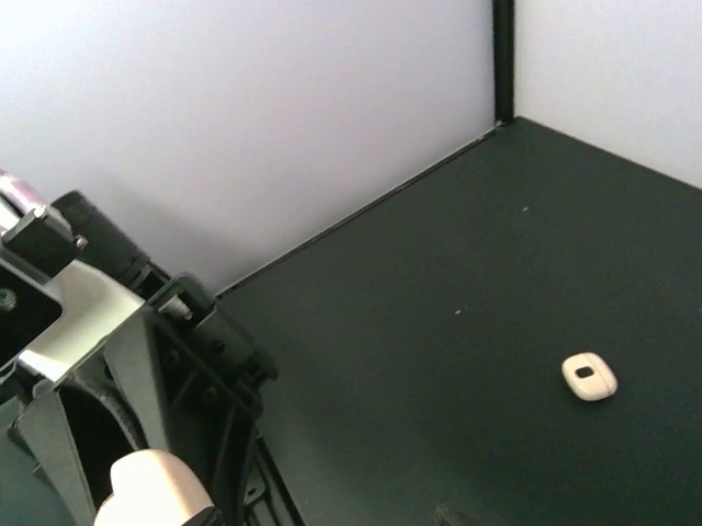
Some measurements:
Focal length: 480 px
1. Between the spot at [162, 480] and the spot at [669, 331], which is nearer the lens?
The spot at [162, 480] is nearer.
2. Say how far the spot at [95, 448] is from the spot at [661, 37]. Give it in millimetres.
Around 794 mm, point to point.
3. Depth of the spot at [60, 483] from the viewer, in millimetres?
Roughly 150 mm from the viewpoint.
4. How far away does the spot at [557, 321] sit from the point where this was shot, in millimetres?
Roughly 621 mm.
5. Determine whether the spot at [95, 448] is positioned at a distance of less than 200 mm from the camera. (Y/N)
Y
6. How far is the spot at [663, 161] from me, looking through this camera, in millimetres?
The spot at [663, 161] sits about 753 mm away.
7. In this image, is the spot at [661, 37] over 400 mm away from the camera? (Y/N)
Y
